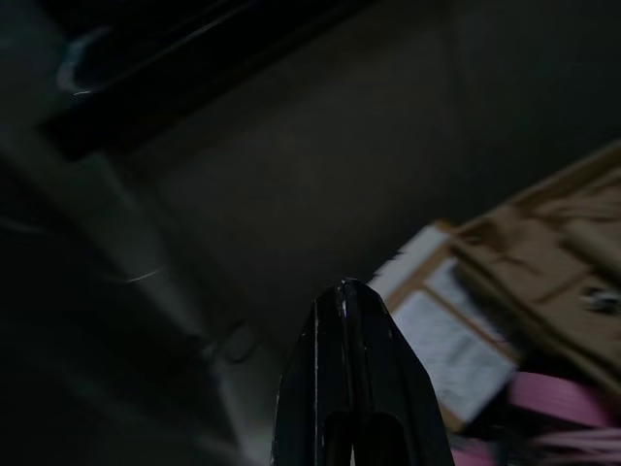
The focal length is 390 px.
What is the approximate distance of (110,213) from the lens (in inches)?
30.99

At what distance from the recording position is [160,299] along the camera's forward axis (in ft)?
2.707

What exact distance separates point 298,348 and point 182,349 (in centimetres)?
85.0

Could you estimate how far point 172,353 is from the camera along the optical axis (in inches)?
33.60

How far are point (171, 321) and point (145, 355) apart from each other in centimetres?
9.8

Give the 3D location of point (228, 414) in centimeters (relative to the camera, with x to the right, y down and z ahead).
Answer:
(-17.7, 40.0, 84.4)

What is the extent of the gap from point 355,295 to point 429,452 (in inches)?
1.47

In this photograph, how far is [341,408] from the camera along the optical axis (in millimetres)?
68

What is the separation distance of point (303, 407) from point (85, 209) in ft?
2.791

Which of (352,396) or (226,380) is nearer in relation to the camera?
(352,396)

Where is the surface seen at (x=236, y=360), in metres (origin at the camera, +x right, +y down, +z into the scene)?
(-0.165, 0.293, 0.870)

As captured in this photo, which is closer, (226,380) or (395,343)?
(395,343)

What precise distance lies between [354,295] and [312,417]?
0.106 feet

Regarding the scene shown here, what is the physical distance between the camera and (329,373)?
0.073 metres

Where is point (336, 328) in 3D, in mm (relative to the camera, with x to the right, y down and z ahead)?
(5, 21, 84)

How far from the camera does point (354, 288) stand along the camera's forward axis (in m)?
0.096

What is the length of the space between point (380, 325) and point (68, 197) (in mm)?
854

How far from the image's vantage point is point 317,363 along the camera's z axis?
2.94 inches

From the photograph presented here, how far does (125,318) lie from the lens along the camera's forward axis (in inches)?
32.53

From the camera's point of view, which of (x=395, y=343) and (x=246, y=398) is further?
(x=246, y=398)

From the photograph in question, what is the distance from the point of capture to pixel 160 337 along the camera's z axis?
84.1 centimetres
